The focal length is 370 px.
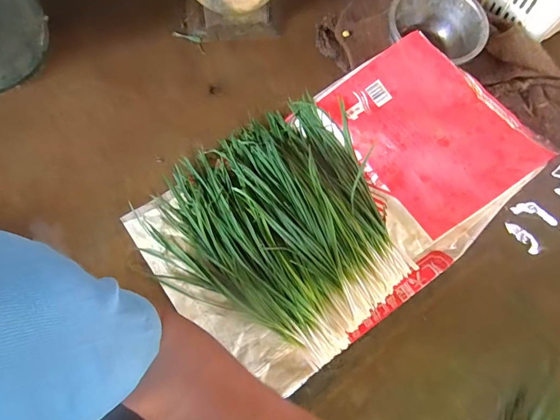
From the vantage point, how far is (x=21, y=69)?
0.78 meters

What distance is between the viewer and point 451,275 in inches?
31.10

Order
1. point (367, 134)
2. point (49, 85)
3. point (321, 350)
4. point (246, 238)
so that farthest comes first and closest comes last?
1. point (49, 85)
2. point (367, 134)
3. point (246, 238)
4. point (321, 350)

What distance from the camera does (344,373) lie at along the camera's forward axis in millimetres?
705

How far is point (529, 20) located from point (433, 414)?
917 millimetres

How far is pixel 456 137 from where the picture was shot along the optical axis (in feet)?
2.34

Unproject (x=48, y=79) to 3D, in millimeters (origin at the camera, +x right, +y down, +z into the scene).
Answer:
(-541, -304, 874)

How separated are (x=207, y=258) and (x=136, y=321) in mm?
429

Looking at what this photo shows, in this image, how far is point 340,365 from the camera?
0.69 m

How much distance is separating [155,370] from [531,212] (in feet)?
2.87

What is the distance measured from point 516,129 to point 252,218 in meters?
0.52

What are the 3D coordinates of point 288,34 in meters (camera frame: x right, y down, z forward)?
(0.018, -0.425, 0.931)

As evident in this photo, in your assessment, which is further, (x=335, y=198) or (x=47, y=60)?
(x=47, y=60)

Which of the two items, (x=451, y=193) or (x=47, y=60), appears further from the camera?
(x=47, y=60)

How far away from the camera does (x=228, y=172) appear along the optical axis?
76.6 centimetres

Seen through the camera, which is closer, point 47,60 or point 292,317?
point 292,317

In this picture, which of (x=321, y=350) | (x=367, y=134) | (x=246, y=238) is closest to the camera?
(x=321, y=350)

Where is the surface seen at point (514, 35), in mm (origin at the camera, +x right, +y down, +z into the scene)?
(543, -405, 906)

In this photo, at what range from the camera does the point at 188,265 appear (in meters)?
0.70

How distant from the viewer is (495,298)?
763 mm

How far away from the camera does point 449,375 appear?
28.26 inches

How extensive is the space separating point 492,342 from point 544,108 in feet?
1.86

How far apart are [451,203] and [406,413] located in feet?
1.38
